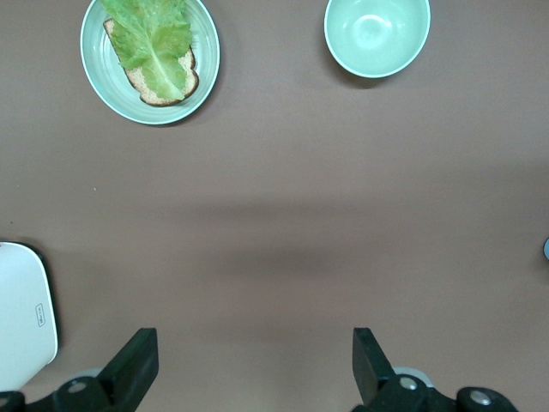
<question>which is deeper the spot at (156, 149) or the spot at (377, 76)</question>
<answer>The spot at (156, 149).</answer>
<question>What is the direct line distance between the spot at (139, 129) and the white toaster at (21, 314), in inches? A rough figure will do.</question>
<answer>Approximately 13 inches.</answer>
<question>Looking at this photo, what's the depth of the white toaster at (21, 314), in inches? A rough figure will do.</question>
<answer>Approximately 20 inches.</answer>
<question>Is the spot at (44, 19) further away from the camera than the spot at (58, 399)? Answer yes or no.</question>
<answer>Yes.</answer>
